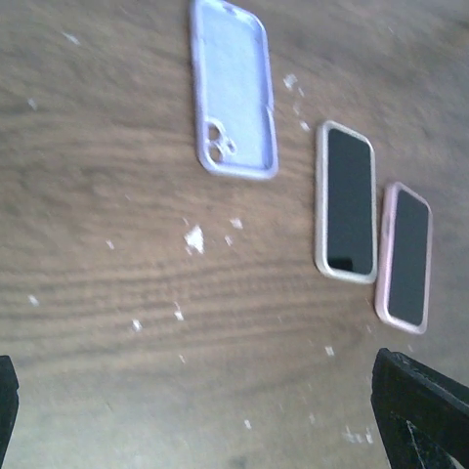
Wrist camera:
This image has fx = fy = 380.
<question>Toward the pale pink case @ x=381, y=298, does the phone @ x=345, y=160 need to move up or down in the image?</question>
<answer>Down</answer>
<question>Does the claw lie to the left of the phone here? True or false?</question>
<answer>True</answer>
<question>Need to move the gripper toward the pale pink case @ x=381, y=298 — which way sideways should it go?</question>
<answer>Right</answer>
<question>Would the fingertips overshoot the level of the pale pink case @ x=381, y=298 were the gripper moved 0.1 m forward along its axis? True or false?</question>
<answer>False</answer>
